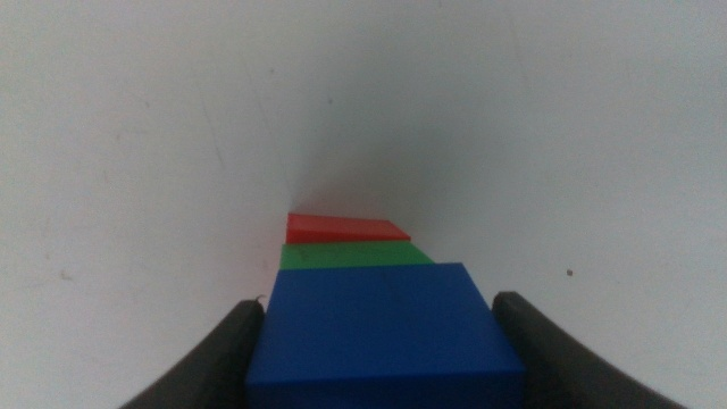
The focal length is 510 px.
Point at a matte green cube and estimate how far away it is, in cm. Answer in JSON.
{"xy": [359, 253], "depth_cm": 20.9}
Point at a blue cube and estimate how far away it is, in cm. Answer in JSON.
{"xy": [382, 336], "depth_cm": 11.6}
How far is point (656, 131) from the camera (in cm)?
27.1
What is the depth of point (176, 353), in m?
0.250
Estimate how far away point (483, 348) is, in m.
0.113
